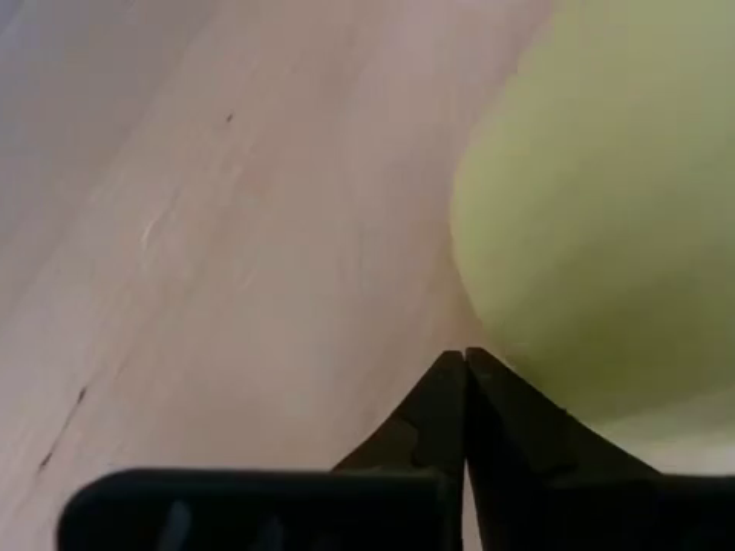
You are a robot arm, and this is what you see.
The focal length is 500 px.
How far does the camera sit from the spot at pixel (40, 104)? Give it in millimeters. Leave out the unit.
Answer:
147
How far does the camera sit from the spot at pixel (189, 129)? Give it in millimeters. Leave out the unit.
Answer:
143
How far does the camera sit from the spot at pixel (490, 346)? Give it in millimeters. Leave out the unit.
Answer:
127
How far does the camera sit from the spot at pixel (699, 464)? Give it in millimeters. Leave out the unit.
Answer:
121
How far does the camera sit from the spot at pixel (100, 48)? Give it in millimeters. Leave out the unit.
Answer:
149
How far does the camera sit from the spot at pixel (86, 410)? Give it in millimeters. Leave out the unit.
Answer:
129
